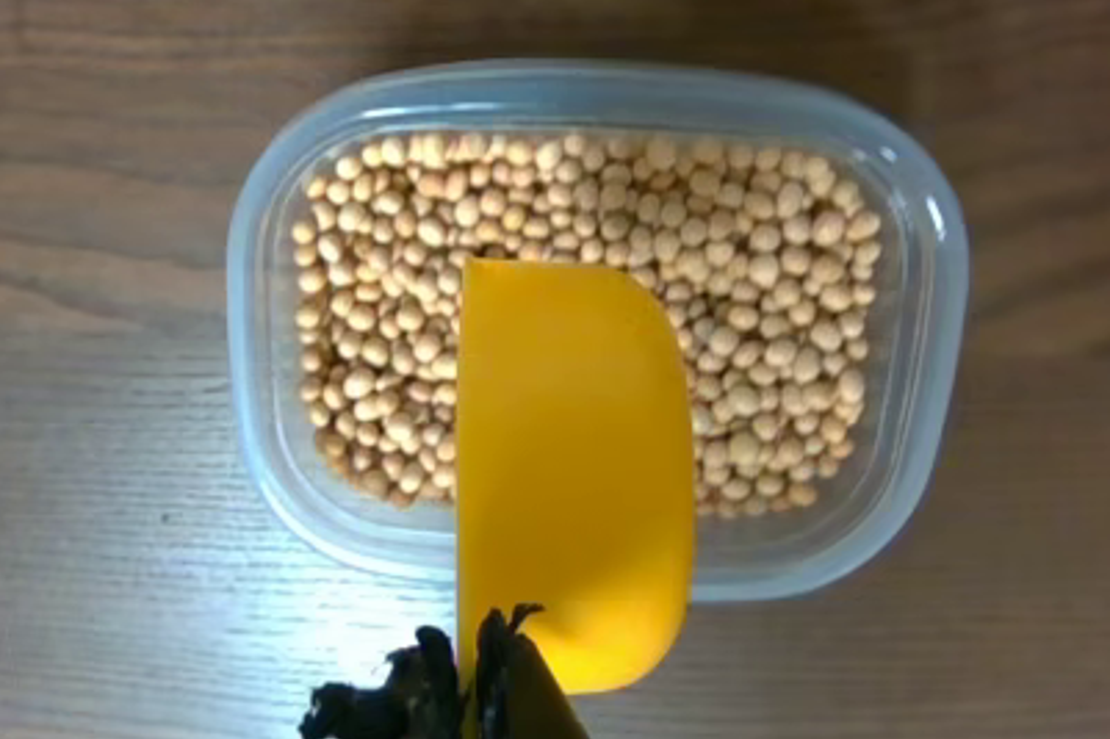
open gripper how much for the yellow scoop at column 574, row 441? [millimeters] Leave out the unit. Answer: 30
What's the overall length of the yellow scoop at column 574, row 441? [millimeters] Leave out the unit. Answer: 57
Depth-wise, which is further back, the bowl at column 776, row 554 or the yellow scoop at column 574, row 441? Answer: bowl
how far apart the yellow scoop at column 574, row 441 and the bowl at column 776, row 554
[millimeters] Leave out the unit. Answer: 126
